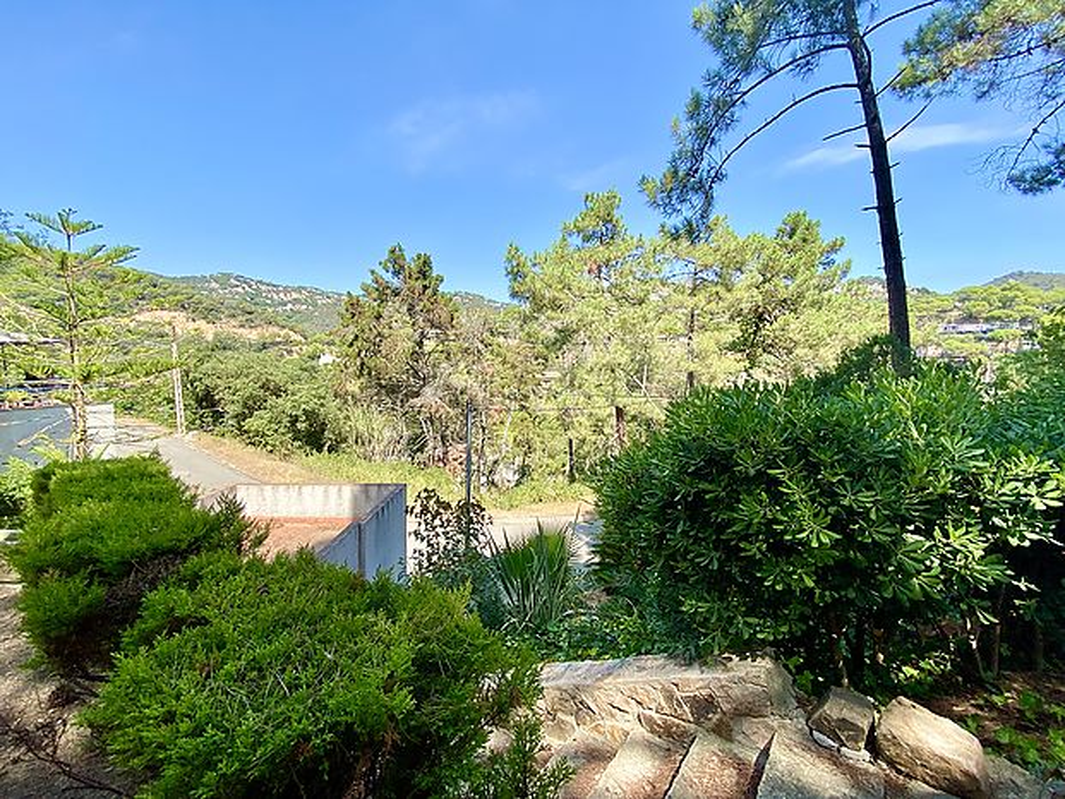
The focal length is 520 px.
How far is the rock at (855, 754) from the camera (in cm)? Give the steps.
Endpoints: (839, 753), (872, 757)
True span ≈ 9.8 cm
Span in the image = √((872 − 839)² + (757 − 753)²) = 33 px
Distance from the camera = focal length × true span ÷ span in the image = 520 × 9.8 ÷ 33 = 154.4 cm
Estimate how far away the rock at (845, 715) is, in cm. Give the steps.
Endpoints: (809, 717), (866, 744)
True span ≈ 19.4 cm
Span in the image = √((866 − 809)² + (744 − 717)²) = 63 px
Distance from the camera = focal length × true span ÷ span in the image = 520 × 19.4 ÷ 63 = 160.1 cm
